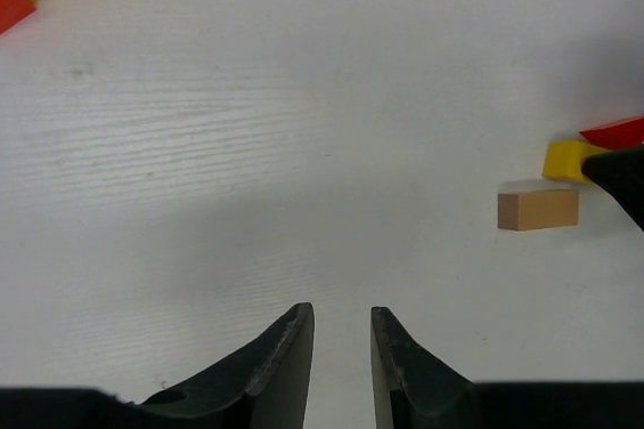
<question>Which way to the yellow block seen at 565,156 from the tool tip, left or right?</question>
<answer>right</answer>
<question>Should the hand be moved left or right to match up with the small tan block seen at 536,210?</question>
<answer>right</answer>
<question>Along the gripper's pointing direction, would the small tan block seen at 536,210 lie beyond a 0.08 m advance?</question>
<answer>yes</answer>
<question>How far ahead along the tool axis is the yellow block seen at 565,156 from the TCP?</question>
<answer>17.1 cm</answer>
